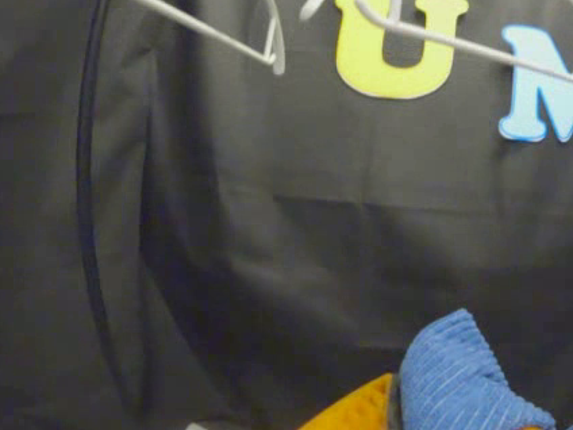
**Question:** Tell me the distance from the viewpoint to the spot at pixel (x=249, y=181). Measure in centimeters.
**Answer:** 96.9cm

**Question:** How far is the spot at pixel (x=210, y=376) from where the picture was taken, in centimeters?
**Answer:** 108.3cm

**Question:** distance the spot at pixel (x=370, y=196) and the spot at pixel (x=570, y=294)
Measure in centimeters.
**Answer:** 50.2cm

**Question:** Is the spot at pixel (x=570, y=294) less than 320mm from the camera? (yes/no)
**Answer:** No

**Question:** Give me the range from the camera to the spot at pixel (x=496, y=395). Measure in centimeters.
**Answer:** 10.2cm

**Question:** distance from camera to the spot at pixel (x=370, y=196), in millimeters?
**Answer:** 882mm

